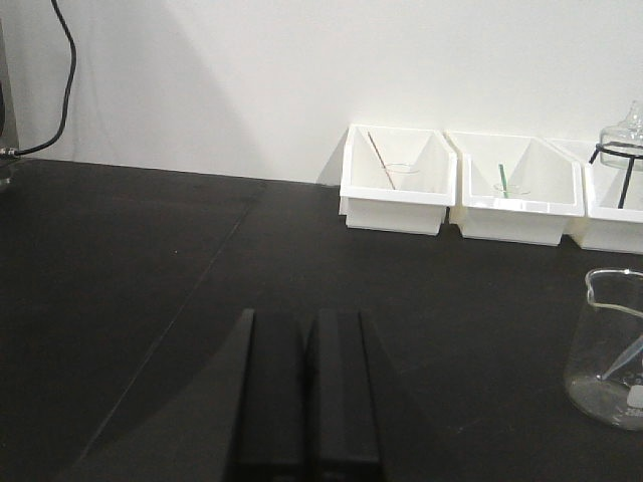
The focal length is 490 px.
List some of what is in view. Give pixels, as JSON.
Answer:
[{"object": "beaker", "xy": [608, 346]}, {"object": "cable", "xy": [70, 74]}]

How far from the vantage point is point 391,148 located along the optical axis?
0.852 meters

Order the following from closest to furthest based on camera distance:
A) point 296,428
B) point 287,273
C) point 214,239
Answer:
1. point 296,428
2. point 287,273
3. point 214,239

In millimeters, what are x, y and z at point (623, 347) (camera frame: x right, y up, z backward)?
(215, -89, -344)

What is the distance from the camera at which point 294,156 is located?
88.8 cm

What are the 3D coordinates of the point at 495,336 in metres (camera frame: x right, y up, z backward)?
(0.173, -0.110, -0.466)

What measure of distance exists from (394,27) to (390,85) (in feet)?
0.296

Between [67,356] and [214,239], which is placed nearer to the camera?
[67,356]

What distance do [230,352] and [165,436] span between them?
28mm

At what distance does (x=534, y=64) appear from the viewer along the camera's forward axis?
2.633 ft

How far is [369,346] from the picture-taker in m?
0.098

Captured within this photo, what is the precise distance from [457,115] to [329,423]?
83.0 cm

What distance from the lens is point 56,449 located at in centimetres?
31.5

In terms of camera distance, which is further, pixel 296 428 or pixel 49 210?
pixel 49 210

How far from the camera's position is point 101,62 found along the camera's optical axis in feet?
2.822

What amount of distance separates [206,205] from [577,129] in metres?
0.620

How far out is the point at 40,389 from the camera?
0.365 m

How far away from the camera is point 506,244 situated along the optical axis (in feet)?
2.239
